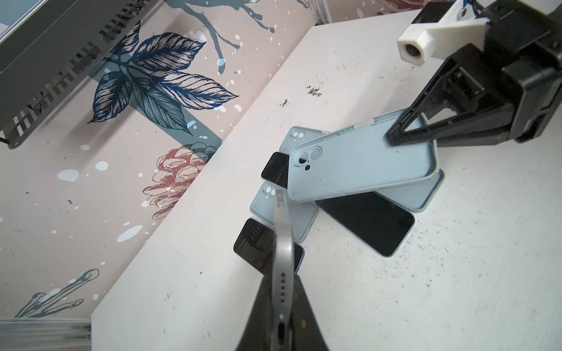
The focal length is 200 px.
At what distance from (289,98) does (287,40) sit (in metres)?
0.27

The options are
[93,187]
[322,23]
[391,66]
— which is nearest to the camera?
[391,66]

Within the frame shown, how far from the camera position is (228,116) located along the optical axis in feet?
2.14

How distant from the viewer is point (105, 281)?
563mm

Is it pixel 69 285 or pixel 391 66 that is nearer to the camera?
pixel 391 66

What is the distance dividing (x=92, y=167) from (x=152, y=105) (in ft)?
0.65

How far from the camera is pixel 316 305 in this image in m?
0.29

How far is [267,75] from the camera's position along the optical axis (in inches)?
27.42

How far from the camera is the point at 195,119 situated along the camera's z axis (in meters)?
0.59

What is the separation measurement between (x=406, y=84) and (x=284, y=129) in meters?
0.28

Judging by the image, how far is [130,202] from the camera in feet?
1.80

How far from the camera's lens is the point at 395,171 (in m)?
0.18

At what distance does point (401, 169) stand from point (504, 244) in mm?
180

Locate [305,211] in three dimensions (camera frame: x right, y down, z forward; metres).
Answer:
(0.049, 0.072, 0.376)

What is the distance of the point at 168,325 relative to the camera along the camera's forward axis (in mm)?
405

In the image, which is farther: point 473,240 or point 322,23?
point 322,23

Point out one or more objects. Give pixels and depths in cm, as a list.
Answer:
- blue case (359,164): 20.5 cm
- silver phone (253,244): 38.8 cm

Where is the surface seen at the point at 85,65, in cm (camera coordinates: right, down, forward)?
(-30.4, -15.5, 30.9)
